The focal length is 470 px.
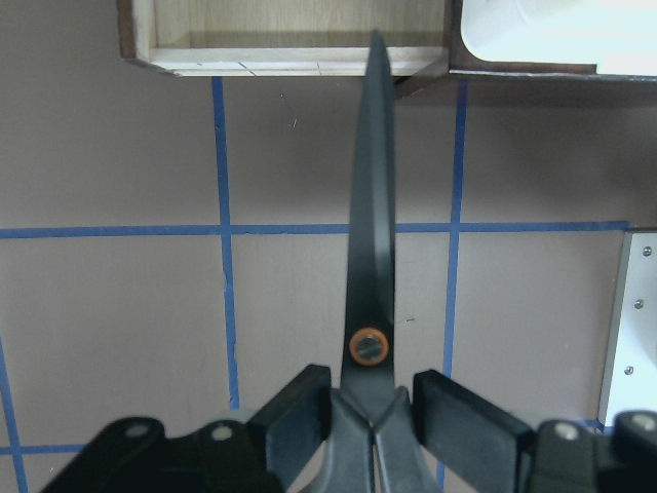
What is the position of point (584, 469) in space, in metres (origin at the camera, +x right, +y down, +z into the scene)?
(0.044, 0.040, 0.084)

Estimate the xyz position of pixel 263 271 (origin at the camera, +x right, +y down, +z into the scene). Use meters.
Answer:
(-0.072, 0.027, 0.491)

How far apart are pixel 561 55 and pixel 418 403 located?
0.20m

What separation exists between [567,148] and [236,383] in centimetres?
42.9

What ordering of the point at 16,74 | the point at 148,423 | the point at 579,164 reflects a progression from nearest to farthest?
the point at 148,423 < the point at 16,74 < the point at 579,164

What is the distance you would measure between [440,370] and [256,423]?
453mm

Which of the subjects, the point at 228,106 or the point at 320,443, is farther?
the point at 228,106

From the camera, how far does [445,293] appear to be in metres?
0.51

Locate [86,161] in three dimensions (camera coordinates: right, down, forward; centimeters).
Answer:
(-23.7, -8.1, 45.7)

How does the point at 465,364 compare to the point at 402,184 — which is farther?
the point at 465,364

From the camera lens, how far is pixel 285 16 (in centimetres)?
34.4

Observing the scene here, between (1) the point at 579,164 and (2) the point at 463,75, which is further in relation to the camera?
(1) the point at 579,164

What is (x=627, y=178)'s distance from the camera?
0.51 meters

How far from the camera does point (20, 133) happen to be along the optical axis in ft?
1.47

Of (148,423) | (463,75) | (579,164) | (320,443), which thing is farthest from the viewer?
(579,164)

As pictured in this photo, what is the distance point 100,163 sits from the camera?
0.46 meters

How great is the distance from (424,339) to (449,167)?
0.19 meters

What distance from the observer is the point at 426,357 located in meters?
0.52

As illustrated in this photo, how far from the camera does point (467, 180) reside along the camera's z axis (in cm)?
49.3

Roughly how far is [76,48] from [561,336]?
0.58 metres

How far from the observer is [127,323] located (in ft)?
1.60

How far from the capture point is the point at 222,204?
475mm

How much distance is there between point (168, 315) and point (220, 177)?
153mm
